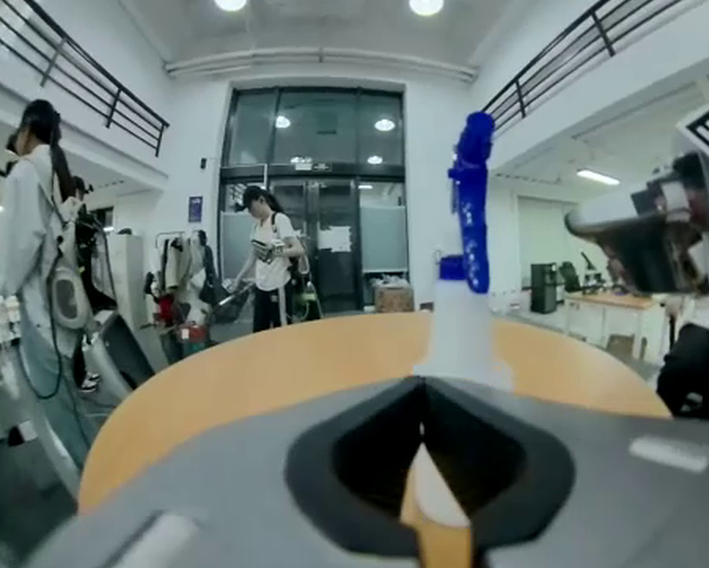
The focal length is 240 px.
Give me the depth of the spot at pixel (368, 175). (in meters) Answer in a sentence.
The camera is separated from the spot at pixel (368, 175) by 3.349 m.

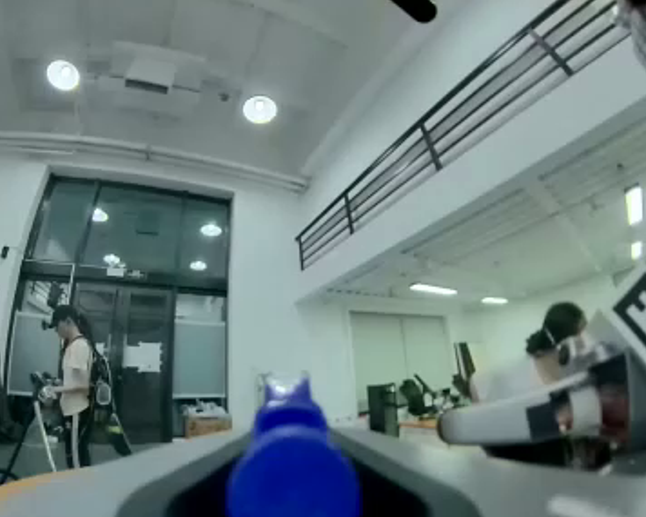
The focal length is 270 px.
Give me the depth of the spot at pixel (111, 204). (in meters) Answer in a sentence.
The camera is separated from the spot at pixel (111, 204) by 3.153 m.

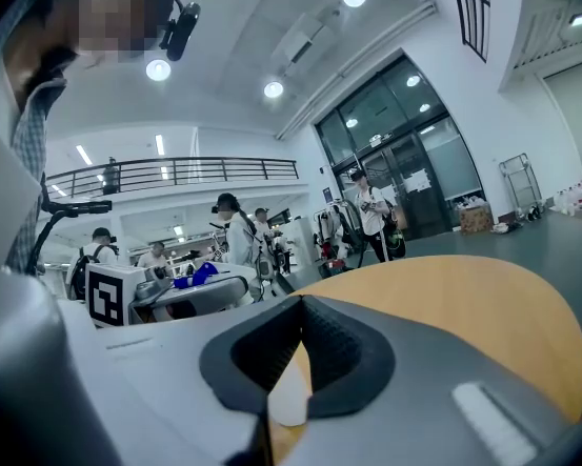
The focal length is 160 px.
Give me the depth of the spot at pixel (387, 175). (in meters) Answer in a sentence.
The camera is separated from the spot at pixel (387, 175) by 2.768 m.

